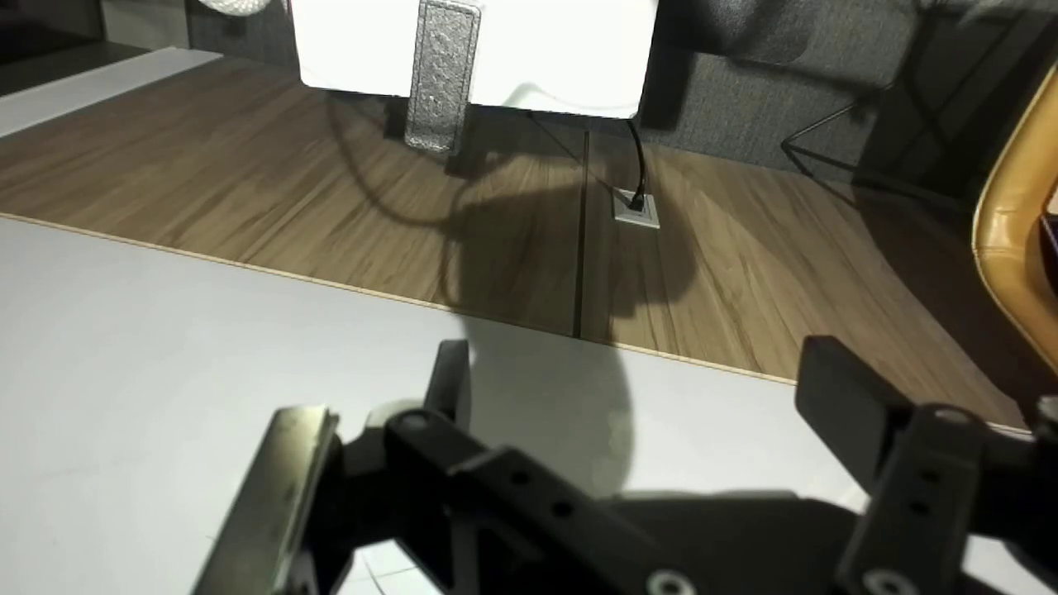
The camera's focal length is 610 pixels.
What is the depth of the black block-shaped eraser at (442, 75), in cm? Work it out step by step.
Actual size ≈ 5.0 cm
Opposite edges: (412, 72), (470, 79)
Size in pixels = √((470 - 412)² + (79 - 72)²) = 58 px
Distance from the camera = focal length × actual size / size in pixels = 610 × 5.0 / 58 = 52.6 cm
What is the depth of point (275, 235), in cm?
83.6
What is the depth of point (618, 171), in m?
1.236
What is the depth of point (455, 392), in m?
0.127
